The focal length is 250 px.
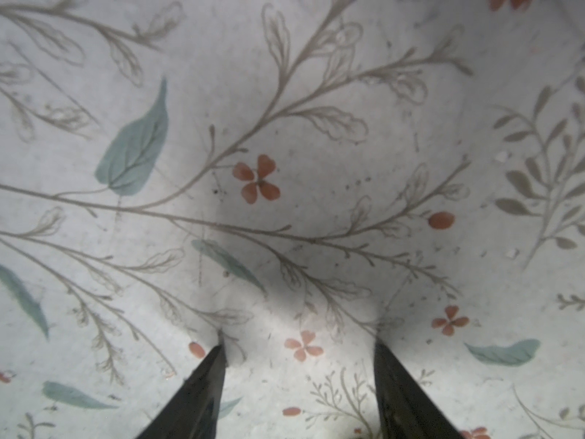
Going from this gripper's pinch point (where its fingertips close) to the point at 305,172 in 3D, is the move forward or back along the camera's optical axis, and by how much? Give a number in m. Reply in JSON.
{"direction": "back", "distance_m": 0.021}

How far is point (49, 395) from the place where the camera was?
0.362ft

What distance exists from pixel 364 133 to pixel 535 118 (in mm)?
46

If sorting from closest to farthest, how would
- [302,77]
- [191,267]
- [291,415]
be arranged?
[302,77] → [191,267] → [291,415]

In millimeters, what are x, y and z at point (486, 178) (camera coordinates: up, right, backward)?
(11, 57, -71)

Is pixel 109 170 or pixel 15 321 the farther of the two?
pixel 15 321

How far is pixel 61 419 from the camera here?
11.6cm

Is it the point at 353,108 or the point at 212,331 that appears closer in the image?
the point at 353,108

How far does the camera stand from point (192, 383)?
7.4 cm

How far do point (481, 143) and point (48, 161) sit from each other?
125mm

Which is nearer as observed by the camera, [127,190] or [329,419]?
[127,190]

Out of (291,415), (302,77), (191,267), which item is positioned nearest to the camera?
(302,77)

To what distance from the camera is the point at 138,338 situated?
3.82 inches

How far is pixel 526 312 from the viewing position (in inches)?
3.42

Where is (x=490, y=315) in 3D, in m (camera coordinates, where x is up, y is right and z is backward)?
(-0.032, 0.072, -0.088)

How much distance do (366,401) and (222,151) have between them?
110mm

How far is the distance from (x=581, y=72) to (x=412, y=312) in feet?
0.257

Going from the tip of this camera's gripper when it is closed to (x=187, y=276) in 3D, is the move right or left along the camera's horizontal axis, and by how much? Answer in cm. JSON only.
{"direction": "left", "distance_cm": 3.8}

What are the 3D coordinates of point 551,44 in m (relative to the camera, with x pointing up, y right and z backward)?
(0.040, 0.064, -0.059)

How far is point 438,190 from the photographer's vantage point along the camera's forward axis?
0.240 ft

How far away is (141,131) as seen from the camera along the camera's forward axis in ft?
0.232

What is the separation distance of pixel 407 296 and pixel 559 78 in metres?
0.070

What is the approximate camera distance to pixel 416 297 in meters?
0.086

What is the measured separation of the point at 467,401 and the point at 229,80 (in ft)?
0.477

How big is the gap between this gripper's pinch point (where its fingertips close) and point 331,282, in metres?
0.034

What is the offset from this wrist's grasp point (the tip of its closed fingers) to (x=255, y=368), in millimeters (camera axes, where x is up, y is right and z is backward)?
(-5, -16, -6)

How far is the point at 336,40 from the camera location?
6.1cm
